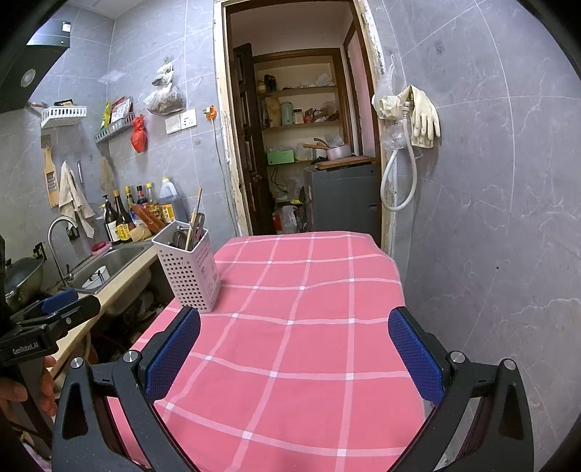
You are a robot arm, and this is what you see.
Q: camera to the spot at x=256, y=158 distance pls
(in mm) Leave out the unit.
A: 1734
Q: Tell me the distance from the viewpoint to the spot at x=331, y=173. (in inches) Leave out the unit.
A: 51.3
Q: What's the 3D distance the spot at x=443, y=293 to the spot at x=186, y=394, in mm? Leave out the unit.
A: 893
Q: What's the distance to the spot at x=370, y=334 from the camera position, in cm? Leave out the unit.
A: 30.7
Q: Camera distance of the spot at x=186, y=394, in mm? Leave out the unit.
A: 220
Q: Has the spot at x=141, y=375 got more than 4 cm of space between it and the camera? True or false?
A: true
